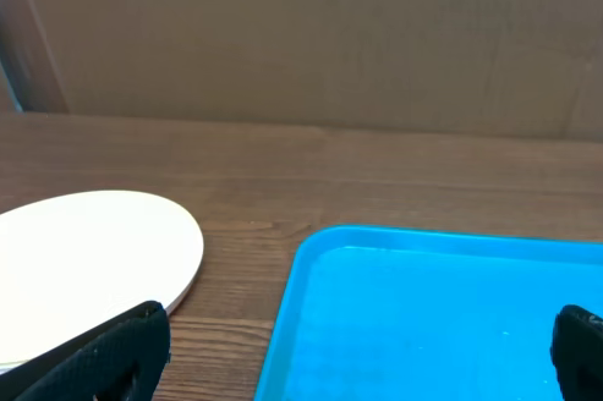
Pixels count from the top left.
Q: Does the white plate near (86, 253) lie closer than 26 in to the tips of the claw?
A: Yes
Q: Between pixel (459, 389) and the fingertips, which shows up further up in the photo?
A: The fingertips
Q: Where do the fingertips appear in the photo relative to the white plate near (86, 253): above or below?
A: Below
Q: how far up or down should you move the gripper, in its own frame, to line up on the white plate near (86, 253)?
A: Down by 5.1 in
